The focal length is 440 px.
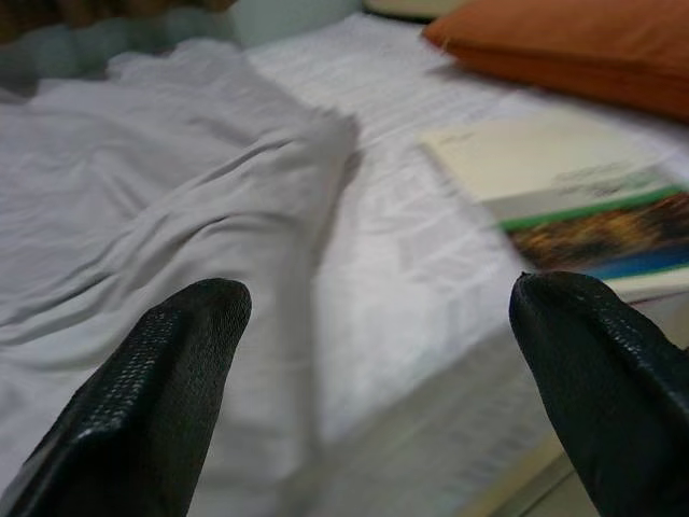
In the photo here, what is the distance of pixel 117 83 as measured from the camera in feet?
2.664

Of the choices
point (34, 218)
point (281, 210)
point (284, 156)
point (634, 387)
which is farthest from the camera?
point (34, 218)

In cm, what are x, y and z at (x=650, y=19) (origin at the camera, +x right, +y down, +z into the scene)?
(31.9, -25.0, 45.0)

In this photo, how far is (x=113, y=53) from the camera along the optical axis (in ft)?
2.938

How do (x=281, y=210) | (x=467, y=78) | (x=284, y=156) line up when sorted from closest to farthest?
(x=281, y=210) → (x=284, y=156) → (x=467, y=78)

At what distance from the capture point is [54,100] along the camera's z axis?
770mm

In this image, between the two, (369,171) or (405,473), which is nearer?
(405,473)

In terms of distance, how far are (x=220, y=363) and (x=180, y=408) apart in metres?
0.022

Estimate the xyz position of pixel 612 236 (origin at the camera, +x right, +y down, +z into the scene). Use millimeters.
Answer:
(219, -17, 355)

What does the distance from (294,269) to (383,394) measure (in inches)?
3.86

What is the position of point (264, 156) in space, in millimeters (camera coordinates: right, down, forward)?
(-70, -85, 365)

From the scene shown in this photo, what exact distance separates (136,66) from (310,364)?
0.843 metres

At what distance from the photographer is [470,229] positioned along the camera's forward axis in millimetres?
373

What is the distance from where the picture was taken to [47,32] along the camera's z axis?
83.2 centimetres

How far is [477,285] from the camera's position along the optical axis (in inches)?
12.91

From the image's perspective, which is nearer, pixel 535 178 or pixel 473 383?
pixel 473 383

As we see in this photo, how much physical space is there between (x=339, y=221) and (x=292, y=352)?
0.177 m

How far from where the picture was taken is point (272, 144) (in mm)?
381

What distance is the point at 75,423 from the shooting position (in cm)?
5.6

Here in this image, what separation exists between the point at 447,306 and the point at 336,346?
8.7cm

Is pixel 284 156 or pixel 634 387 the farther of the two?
pixel 284 156

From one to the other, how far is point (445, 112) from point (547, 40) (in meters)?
0.146

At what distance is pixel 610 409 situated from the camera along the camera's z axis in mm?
67
